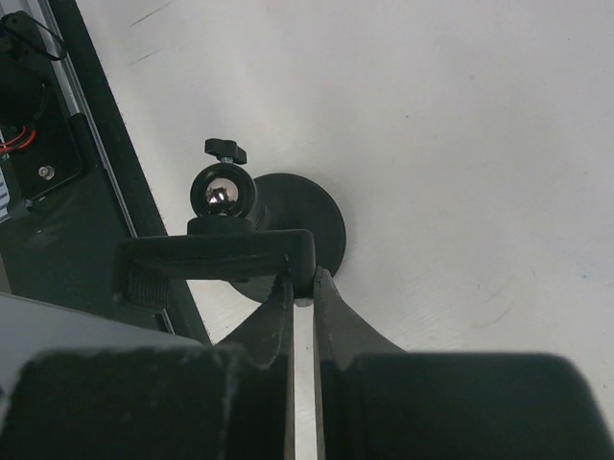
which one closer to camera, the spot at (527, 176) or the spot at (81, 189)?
spot at (527, 176)
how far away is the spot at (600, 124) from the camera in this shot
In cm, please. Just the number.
30.1
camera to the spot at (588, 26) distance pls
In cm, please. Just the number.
31.2
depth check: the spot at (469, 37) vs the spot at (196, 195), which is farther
spot at (469, 37)
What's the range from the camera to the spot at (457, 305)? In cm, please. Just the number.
30.1
